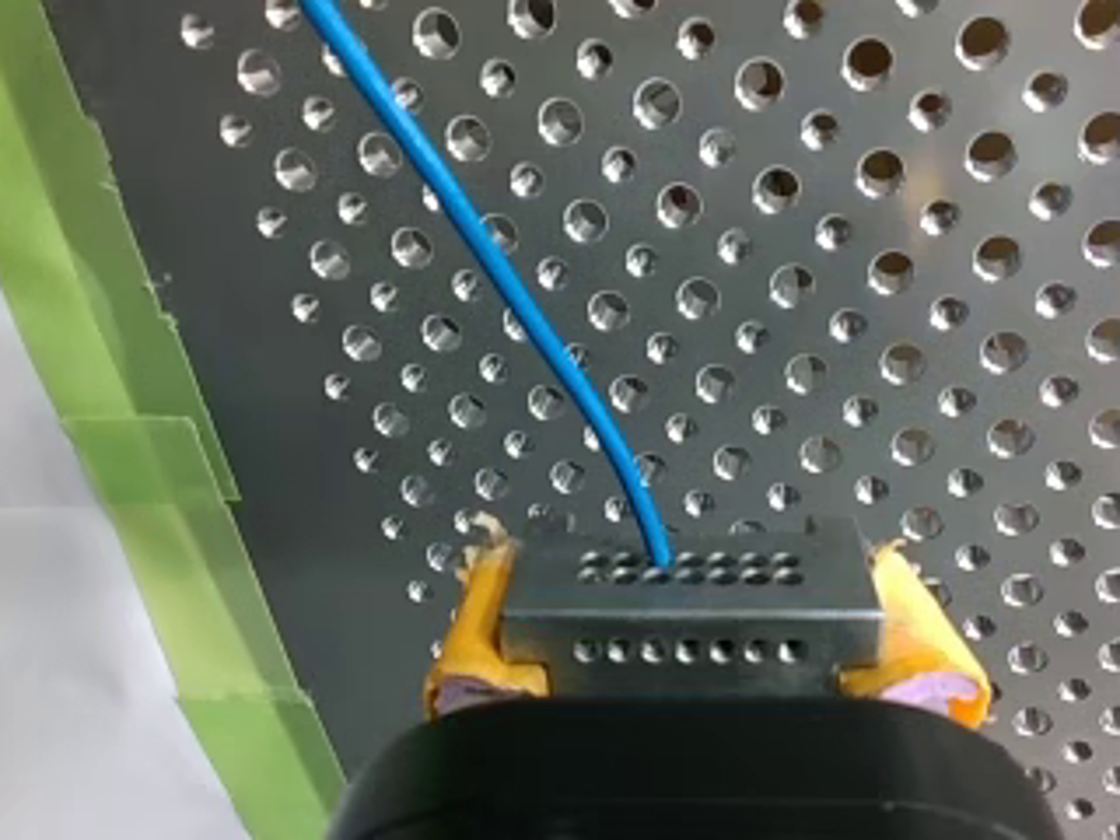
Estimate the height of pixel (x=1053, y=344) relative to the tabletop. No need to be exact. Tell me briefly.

It's 0 in up.

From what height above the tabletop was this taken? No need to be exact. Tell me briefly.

It's 8 in up.

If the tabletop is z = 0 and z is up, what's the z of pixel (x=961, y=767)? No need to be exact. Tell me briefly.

It's 6 in up.

